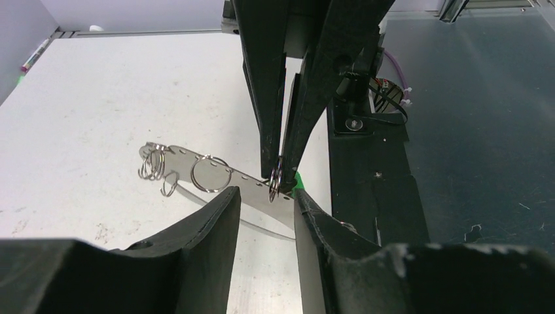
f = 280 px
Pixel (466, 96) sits 53.7 cm from the camera.
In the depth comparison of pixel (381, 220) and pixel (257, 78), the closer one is pixel (257, 78).
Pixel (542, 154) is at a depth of 45.5 cm.
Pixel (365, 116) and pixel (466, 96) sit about 20.6 cm from each other.
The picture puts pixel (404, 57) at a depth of 61.1 cm.
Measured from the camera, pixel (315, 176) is 46.5 cm away.
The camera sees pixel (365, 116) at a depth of 51.9 cm.
